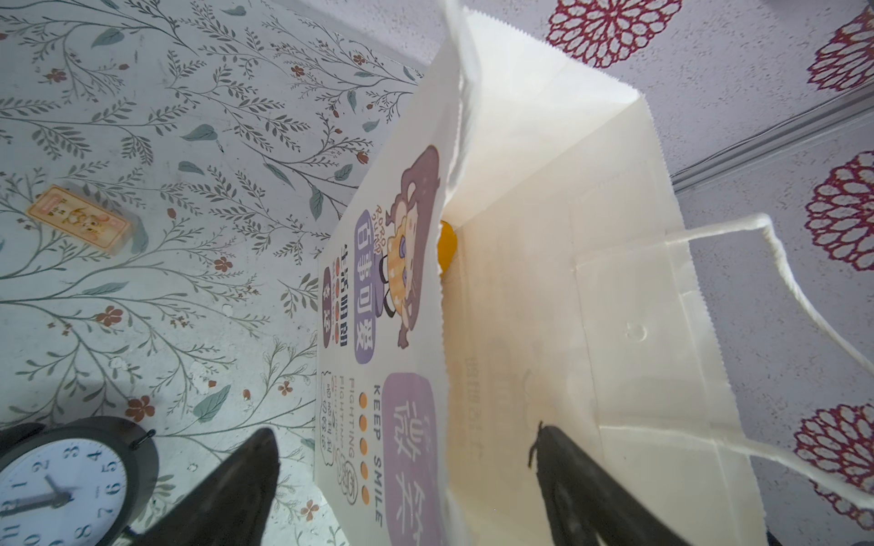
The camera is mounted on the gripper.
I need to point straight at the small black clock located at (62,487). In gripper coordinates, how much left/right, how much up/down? Left 23.0 centimetres, then down 12.4 centimetres
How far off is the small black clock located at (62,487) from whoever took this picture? Approximately 20.2 centimetres
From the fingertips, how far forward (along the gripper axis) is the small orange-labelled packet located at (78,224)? Approximately 18.1 centimetres
